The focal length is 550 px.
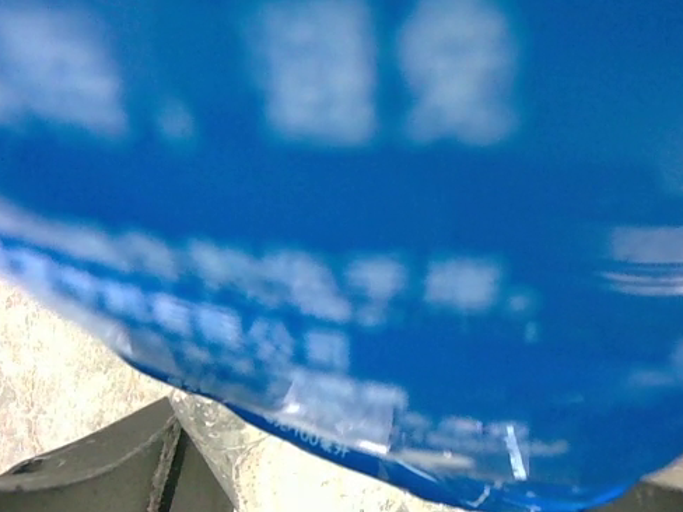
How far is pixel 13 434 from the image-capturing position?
369 millimetres

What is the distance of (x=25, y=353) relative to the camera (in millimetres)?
388

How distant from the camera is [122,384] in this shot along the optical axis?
15.39 inches

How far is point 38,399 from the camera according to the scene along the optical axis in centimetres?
37.9
